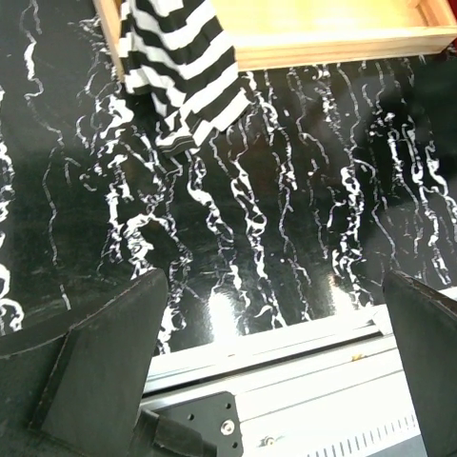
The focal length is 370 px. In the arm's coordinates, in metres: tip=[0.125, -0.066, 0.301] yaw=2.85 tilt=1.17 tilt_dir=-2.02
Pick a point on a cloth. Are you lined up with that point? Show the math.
Cloth: pixel (189, 67)
Spot straight below the gripper: (188, 315)
Gap right in the picture ≈ -0.029 m
Gap up in the picture ≈ 0.290 m
Picture right, in the arm's axes = (cos(yaw), sin(yaw)) = (cos(2.85), sin(2.85)) = (-0.958, 0.287)
Picture up, in the arm's axes = (-sin(yaw), cos(yaw)) = (-0.287, -0.958)
Move = gap right × picture right + gap up × picture up = -0.029 × (-0.958, 0.287) + 0.290 × (-0.287, -0.958) = (-0.055, -0.286) m
Target = tip + move = (0.125, -0.066) + (-0.055, -0.286) = (0.070, -0.352) m
Length of the move = √((-0.055)² + (-0.286)²) = 0.291 m
Lined up (within 0.02 m)? 0.291 ≥ 0.02, so no
